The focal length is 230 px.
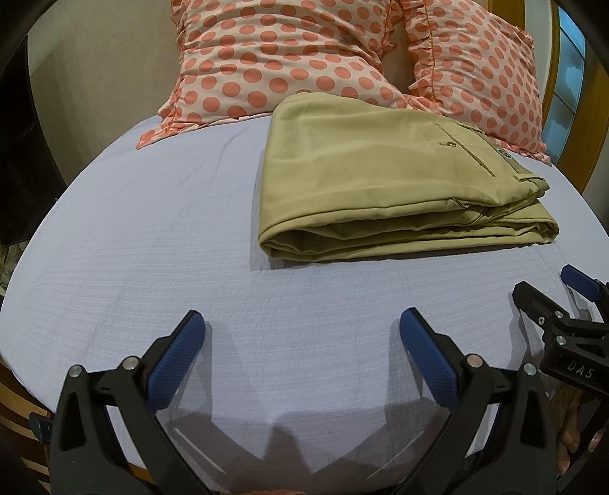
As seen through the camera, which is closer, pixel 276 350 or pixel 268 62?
pixel 276 350

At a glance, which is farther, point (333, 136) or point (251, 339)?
point (333, 136)

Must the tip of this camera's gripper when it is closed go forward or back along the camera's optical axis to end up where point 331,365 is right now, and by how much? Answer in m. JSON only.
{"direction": "back", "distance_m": 0.029}

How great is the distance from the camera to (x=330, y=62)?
11.78 inches

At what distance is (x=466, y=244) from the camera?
0.144 metres

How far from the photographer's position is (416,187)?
0.430 feet

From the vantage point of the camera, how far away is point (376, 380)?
9.6 centimetres

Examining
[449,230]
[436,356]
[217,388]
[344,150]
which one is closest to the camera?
[436,356]

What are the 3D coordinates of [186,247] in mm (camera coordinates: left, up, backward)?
(82, 1, -148)

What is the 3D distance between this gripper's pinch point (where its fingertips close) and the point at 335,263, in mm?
34

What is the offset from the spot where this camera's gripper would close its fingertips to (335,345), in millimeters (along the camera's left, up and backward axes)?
(-16, -13, 22)

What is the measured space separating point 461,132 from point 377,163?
0.210m

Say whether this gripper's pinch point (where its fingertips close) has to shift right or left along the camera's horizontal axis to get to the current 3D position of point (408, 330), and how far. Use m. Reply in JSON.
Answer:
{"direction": "right", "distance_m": 0.050}

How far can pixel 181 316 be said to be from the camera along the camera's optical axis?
0.116m

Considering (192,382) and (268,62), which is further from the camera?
(268,62)

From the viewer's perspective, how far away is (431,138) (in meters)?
0.224

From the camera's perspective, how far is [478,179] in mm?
166

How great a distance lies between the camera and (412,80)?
0.410 m

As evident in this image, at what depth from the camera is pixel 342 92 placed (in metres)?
0.308

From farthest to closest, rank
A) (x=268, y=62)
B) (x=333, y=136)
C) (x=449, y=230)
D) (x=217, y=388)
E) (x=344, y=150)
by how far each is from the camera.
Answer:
(x=268, y=62)
(x=333, y=136)
(x=344, y=150)
(x=449, y=230)
(x=217, y=388)

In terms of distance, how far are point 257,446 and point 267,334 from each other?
5.8 centimetres

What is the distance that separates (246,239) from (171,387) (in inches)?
4.14

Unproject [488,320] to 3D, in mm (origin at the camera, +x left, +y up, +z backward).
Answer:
(-117, -45, -110)

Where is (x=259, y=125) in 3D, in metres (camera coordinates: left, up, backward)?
(0.062, 0.170, -0.288)

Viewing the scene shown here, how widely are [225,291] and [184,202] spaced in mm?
102

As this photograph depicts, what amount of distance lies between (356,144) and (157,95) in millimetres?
563
